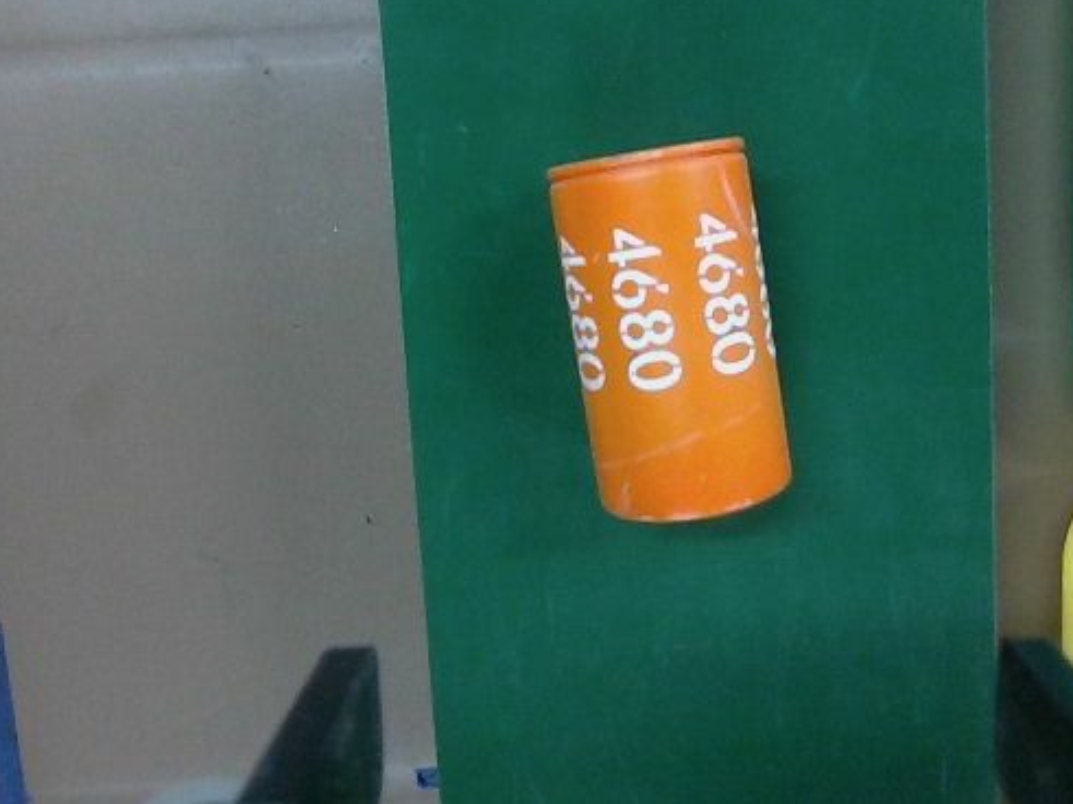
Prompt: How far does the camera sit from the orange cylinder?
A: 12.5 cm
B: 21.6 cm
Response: B

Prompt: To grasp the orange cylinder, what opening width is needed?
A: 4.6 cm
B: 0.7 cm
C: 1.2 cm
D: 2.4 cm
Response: A

